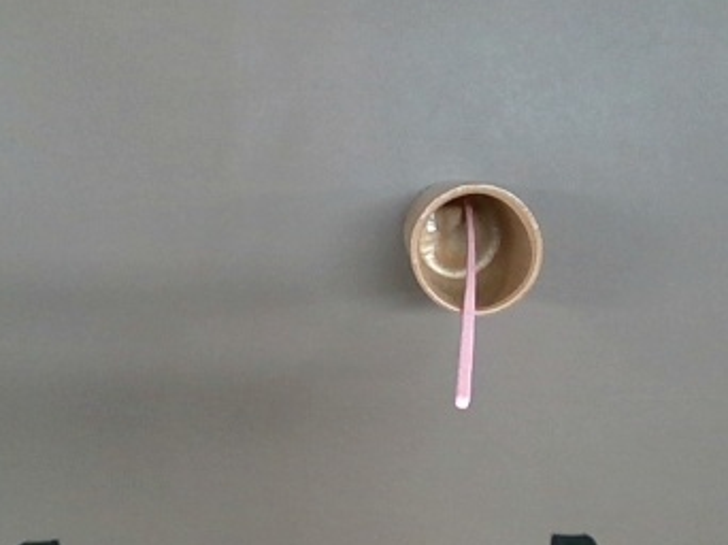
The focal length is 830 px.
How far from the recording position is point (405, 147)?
622 mm

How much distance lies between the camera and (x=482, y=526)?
0.66 m

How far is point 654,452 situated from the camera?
649 millimetres

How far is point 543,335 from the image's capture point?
25.14 inches

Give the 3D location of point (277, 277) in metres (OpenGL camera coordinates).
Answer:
(-0.067, -0.004, -0.639)

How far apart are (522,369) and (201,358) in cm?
25.1

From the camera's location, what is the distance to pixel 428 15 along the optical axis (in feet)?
1.99

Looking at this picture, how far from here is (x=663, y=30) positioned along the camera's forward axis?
60.4cm

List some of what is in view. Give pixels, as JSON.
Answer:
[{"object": "chopstick", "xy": [467, 335]}]

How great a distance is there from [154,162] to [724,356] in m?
0.46

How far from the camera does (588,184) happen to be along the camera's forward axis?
0.62m

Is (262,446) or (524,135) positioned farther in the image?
(262,446)

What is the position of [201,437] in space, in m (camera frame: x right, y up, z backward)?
(-0.130, -0.131, -0.659)

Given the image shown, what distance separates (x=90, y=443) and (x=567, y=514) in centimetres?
38.5

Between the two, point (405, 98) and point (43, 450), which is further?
point (43, 450)

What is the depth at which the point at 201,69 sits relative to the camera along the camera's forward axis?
0.62 meters

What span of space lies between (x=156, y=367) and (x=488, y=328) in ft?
0.86

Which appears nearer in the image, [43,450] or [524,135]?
[524,135]
